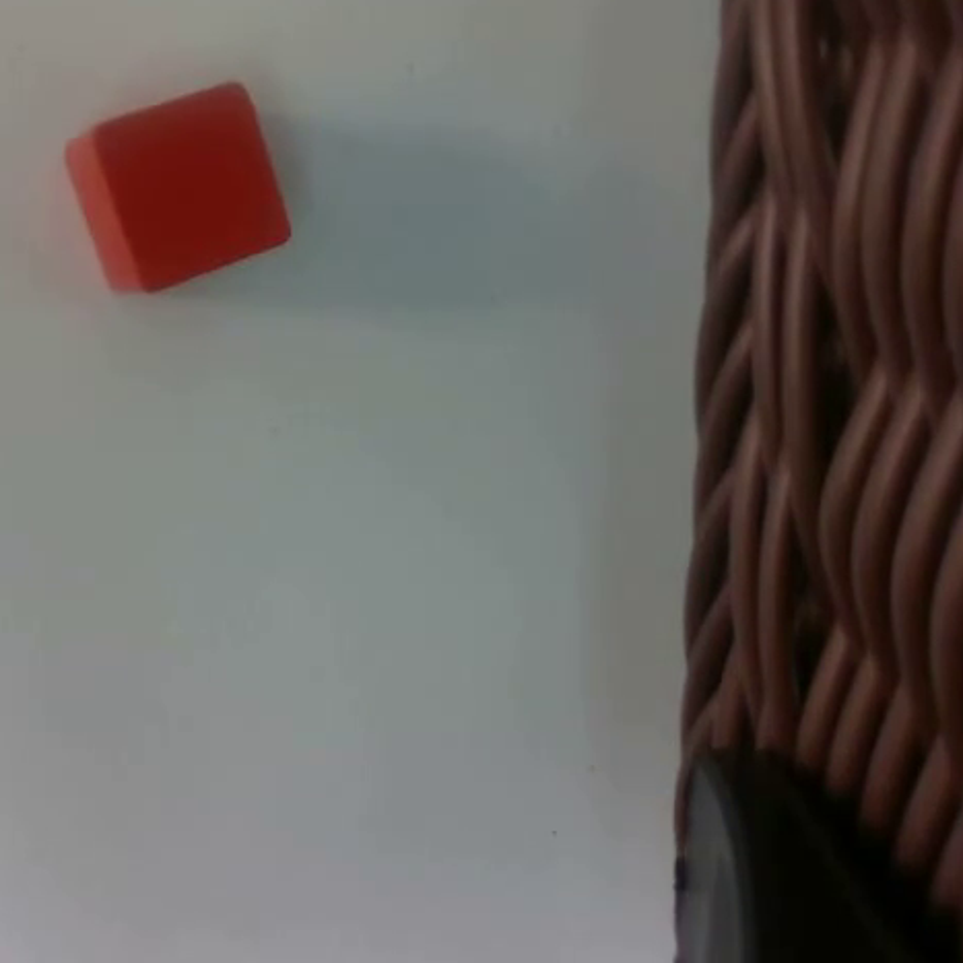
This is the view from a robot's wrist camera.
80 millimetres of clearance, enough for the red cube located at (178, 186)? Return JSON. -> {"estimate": true}
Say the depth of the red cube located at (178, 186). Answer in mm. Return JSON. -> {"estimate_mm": 219}
